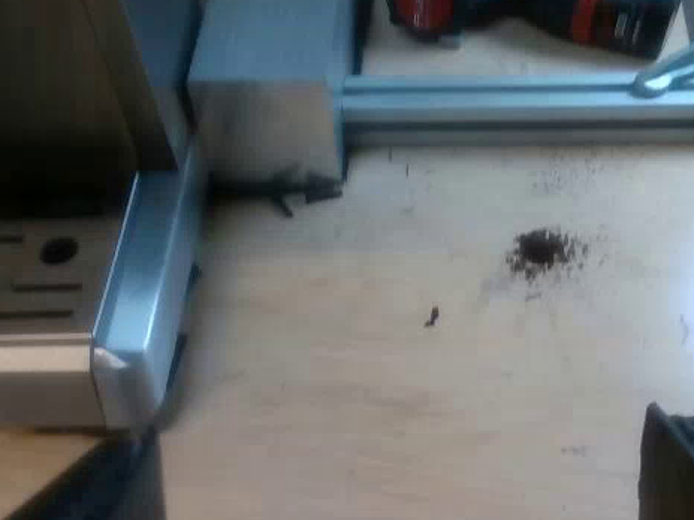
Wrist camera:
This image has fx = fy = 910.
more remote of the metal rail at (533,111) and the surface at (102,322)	the metal rail at (533,111)
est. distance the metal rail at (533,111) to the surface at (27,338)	31.6 cm
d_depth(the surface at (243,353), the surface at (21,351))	6.5 cm
